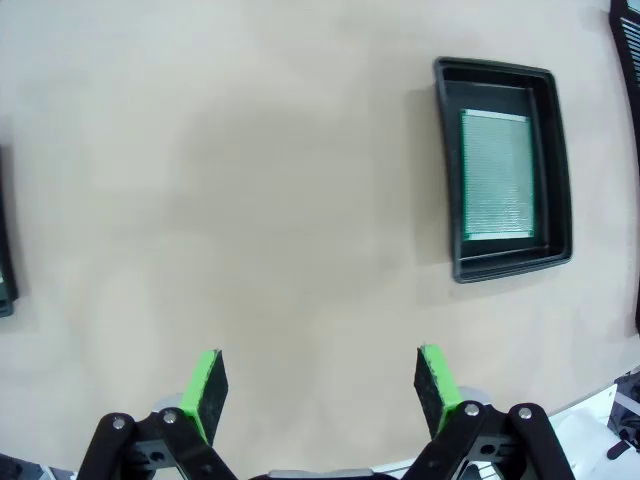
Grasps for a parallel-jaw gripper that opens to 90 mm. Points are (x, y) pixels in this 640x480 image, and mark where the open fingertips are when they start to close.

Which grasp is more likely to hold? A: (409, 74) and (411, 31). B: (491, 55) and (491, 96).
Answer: B

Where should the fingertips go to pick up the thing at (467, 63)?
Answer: [[413, 217], [468, 174]]

